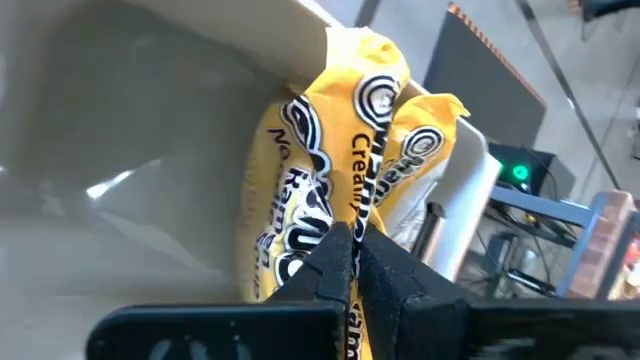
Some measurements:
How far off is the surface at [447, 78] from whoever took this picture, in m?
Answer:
approx. 1.66 metres
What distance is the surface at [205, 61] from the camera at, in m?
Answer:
approx. 0.15 metres
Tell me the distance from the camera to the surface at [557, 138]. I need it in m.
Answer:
approx. 2.76 metres
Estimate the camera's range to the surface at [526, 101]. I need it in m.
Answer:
approx. 2.25 metres
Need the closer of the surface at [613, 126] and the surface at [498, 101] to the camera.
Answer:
the surface at [498, 101]
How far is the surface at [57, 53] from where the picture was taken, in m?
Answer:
approx. 0.12 metres
